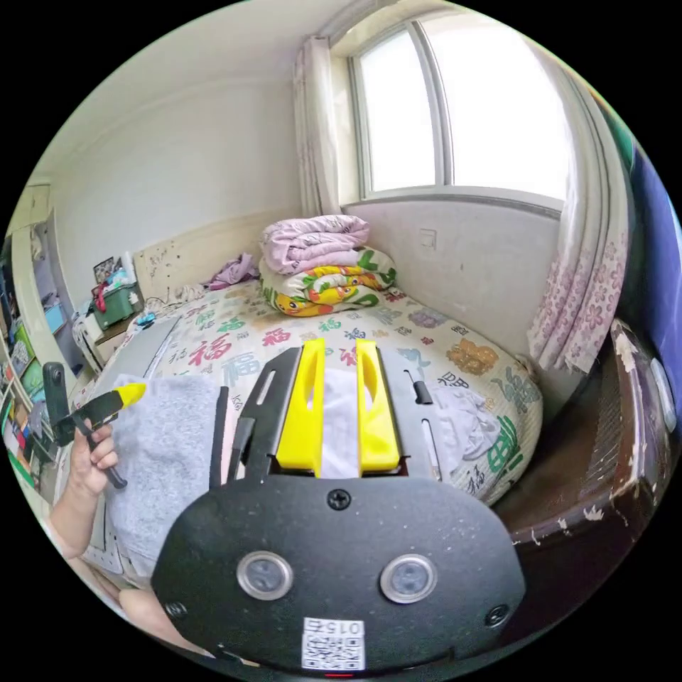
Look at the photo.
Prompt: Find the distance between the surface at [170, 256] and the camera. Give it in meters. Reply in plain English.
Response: Its depth is about 1.59 m.

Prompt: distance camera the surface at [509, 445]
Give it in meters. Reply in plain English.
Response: It's roughly 0.30 m from the lens.

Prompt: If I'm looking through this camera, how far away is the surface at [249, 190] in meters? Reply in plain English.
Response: Around 1.64 m.

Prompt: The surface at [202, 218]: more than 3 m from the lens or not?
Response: no

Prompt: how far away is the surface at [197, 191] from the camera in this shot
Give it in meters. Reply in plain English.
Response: Roughly 1.42 m from the viewpoint.

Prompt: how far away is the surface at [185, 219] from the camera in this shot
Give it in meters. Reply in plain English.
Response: About 1.51 m from the camera.

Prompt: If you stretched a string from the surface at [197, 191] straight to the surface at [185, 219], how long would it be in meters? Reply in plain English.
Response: Close to 0.33 m.

